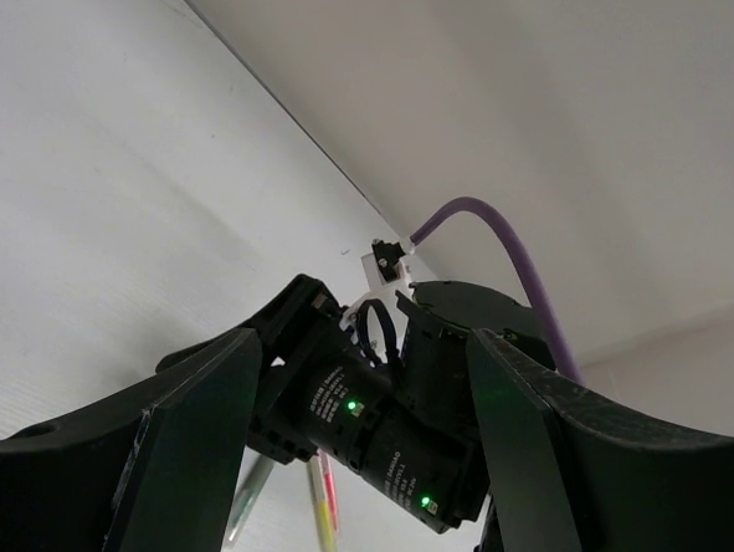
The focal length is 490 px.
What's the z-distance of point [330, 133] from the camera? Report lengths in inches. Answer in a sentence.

The distance from the camera to point [330, 133] is 26.8 inches.

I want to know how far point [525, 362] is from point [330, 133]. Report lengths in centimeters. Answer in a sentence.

The 3D distance between point [525, 362] and point [330, 133] comes to 61.8 centimeters.

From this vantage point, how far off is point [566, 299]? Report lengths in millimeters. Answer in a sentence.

Point [566, 299] has a depth from the camera of 863 millimeters.

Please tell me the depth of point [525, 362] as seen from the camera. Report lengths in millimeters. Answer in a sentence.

Point [525, 362] appears at a camera distance of 109 millimeters.

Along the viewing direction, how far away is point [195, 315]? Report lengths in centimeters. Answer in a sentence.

The camera sees point [195, 315] at a depth of 38.3 centimeters.

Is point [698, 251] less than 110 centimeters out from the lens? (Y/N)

Y

